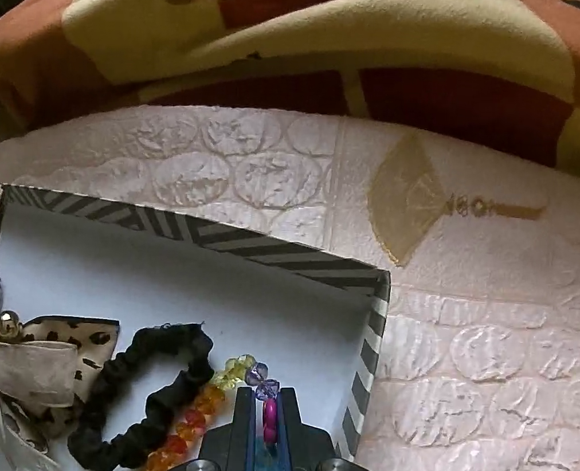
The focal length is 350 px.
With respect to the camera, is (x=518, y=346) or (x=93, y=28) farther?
(x=93, y=28)

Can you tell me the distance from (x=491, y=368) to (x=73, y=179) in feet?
0.828

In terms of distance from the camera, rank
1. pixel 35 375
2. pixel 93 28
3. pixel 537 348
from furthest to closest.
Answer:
1. pixel 93 28
2. pixel 537 348
3. pixel 35 375

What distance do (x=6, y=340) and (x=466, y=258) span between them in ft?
0.704

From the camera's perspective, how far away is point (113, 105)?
8.16 inches

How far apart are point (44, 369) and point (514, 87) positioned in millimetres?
266

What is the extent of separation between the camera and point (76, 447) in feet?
0.322

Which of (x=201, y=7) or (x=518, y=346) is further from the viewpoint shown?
(x=201, y=7)

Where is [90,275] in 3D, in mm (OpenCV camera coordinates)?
(-100, 17, 157)

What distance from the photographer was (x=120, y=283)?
0.154 m

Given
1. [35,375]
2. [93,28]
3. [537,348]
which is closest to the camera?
[35,375]

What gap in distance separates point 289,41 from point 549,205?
0.563 feet

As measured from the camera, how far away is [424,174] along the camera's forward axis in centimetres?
17.7

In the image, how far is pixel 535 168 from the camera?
0.178 meters

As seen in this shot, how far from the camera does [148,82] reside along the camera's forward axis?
206mm

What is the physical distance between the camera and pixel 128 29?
170mm

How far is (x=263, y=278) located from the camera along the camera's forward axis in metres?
0.145

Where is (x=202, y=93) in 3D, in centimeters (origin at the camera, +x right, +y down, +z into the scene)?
(-5.2, -9.1, 20.5)

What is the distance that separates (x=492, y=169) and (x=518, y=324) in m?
0.086

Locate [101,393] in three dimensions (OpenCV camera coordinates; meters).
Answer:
(-0.076, 0.061, 0.118)

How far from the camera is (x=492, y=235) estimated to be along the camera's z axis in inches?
6.57

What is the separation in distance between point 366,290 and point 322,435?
0.191 feet

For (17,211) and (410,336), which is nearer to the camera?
(410,336)
